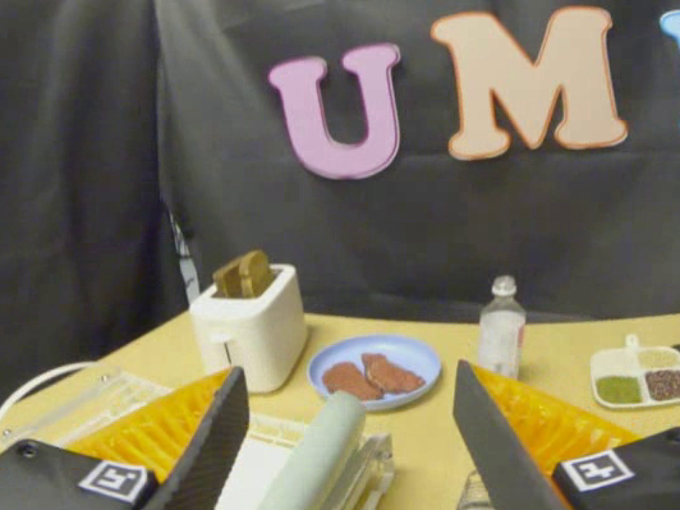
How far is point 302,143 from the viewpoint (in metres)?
0.89

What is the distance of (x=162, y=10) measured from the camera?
0.88 m

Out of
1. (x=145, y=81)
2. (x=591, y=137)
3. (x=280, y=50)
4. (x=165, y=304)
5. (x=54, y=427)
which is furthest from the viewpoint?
(x=165, y=304)

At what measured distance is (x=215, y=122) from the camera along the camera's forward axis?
3.150ft

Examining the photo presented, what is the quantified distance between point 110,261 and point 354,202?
60.9 cm

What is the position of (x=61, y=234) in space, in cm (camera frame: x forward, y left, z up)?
(79.5, 62.6, 3.2)

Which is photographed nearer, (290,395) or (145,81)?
(290,395)

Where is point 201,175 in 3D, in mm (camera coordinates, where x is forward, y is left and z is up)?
(1012, 357, 225)

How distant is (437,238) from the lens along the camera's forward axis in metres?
0.85

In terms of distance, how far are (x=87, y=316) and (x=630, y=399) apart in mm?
1061

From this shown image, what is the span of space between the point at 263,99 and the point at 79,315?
727 millimetres

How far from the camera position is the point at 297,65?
81.9 cm

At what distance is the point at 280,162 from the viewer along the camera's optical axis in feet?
3.06

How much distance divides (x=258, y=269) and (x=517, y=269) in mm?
498

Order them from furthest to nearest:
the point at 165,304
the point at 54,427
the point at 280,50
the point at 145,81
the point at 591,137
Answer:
the point at 165,304 → the point at 145,81 → the point at 280,50 → the point at 591,137 → the point at 54,427

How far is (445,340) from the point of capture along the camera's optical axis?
2.294 ft

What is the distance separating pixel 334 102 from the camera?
0.82 metres

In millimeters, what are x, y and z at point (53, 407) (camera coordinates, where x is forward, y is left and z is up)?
(551, 492, -319)

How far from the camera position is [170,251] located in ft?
3.55

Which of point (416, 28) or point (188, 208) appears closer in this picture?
point (416, 28)

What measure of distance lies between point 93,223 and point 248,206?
0.39 metres

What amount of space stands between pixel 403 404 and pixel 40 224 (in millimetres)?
821

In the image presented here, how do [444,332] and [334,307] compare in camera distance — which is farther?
[334,307]
